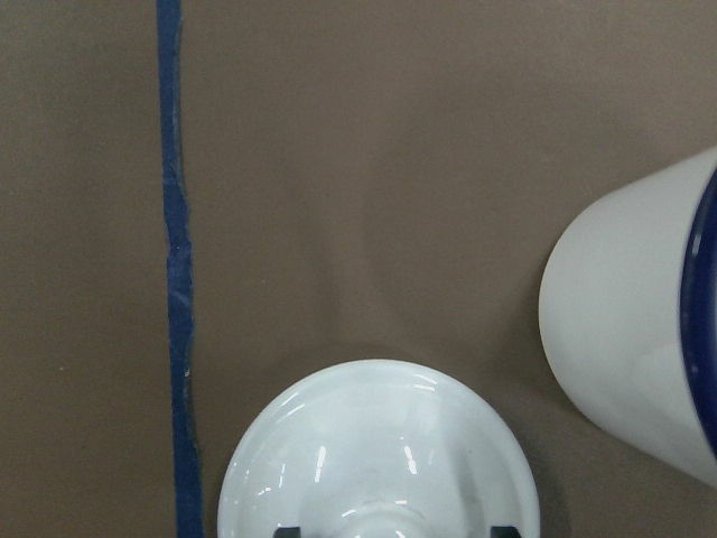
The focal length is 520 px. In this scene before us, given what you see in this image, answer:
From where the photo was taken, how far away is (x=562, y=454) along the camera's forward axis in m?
0.188

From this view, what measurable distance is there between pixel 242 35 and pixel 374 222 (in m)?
0.087

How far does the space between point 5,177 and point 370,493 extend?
17.4cm

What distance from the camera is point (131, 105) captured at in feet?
0.636

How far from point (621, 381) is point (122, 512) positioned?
0.555ft

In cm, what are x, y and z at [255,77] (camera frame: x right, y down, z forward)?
(-3.9, -7.3, 19.5)

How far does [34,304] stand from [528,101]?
0.646 feet

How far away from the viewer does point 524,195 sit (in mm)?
194

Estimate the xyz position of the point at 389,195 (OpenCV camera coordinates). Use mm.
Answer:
(11, -28, 193)

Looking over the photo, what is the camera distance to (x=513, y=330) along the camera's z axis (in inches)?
7.50

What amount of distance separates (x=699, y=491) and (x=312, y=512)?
0.140m

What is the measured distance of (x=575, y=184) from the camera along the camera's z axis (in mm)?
194

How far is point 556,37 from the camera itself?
19.8cm

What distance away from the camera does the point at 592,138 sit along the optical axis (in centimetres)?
19.5

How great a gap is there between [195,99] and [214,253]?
0.192 ft

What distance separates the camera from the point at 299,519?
174 mm

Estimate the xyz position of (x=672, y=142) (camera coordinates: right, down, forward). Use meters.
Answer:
(0.118, -0.049, 0.196)

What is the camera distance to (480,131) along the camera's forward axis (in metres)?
0.195
